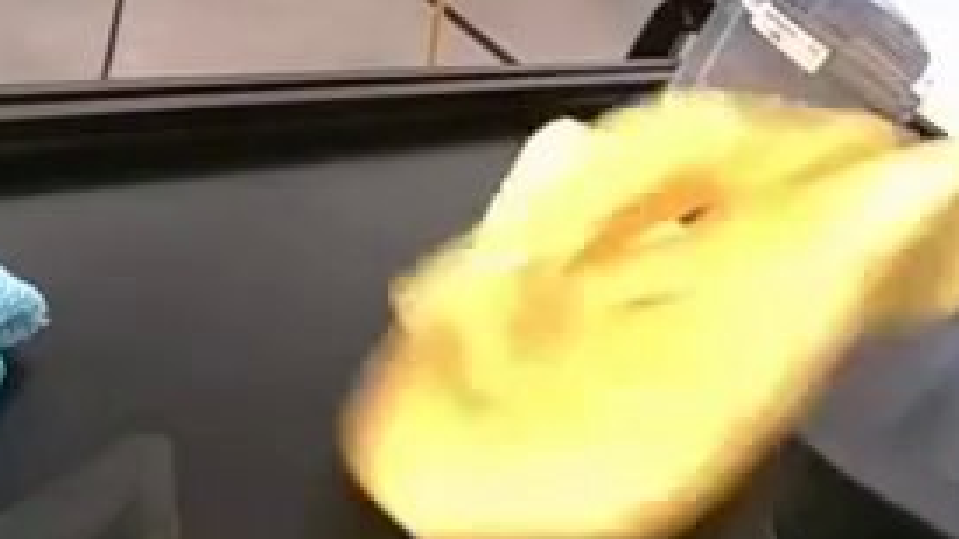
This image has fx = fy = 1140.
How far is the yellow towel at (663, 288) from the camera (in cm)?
33.1
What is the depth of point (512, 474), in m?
0.296
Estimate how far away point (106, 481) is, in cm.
9.4
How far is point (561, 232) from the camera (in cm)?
30.1
